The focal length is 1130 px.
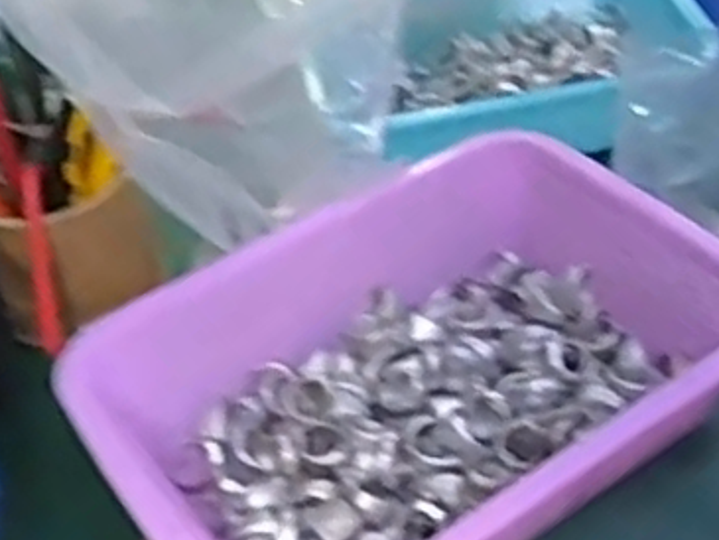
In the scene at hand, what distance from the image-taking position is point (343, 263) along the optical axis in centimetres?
62.9

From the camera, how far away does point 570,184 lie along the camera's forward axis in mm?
608

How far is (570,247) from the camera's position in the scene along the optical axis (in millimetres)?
629

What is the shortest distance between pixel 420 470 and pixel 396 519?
3.1 cm

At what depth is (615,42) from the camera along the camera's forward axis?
0.814 metres

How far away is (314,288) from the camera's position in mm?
623

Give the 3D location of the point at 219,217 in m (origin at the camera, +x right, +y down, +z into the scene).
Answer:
(-0.072, -0.027, 0.597)

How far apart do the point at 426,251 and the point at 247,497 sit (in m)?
0.193

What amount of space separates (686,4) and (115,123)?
399mm

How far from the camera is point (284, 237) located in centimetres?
60.6

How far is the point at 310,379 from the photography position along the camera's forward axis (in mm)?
584

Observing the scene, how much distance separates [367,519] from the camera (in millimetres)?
513

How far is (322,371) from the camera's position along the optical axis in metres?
0.610

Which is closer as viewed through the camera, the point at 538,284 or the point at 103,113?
the point at 103,113

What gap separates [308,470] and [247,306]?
9.7cm

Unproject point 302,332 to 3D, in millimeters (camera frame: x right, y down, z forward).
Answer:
(-31, 34, 621)

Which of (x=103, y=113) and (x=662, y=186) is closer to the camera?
(x=103, y=113)

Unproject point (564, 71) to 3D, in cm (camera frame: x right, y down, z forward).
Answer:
(14.8, -14.2, 80.2)

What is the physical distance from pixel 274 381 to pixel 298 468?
0.049 metres

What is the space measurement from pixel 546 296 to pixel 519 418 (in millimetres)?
88
